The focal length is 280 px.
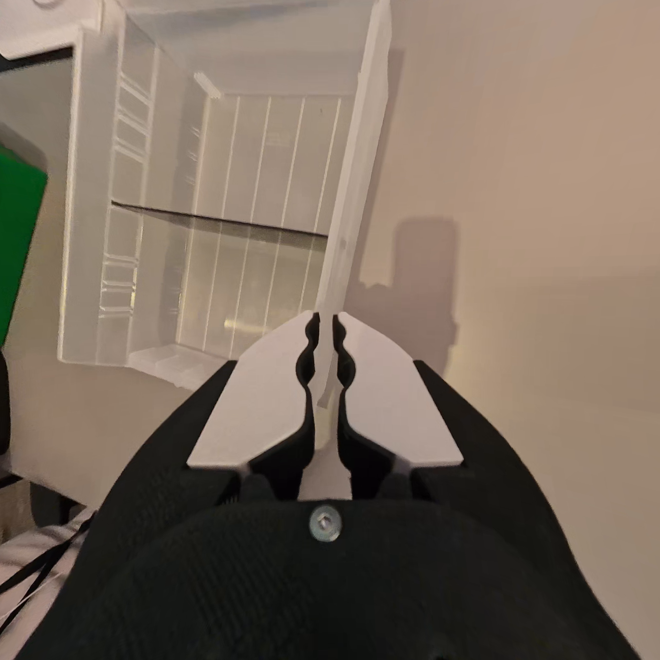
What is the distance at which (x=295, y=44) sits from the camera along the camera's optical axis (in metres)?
0.21

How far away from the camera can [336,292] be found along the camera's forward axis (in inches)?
7.73

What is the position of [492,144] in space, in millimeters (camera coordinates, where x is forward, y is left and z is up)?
(211, -124, 141)

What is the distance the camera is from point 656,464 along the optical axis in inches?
7.80

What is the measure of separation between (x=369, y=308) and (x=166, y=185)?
0.23 m

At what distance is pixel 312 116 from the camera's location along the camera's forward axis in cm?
25.0

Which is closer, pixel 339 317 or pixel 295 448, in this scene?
pixel 295 448

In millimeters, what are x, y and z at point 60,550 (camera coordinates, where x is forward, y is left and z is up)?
(391, 381, -312)

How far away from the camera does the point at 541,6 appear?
0.20 m

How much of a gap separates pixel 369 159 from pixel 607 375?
23.7 centimetres

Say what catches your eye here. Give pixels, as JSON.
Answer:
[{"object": "clear plastic bin", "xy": [221, 221]}]

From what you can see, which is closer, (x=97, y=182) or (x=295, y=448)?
(x=295, y=448)

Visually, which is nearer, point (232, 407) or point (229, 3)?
point (232, 407)

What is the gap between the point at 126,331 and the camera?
26.6 cm

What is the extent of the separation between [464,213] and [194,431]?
0.24m

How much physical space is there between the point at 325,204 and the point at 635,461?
31.3cm

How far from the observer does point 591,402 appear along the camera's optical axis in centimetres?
20.6

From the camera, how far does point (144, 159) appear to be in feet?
0.80
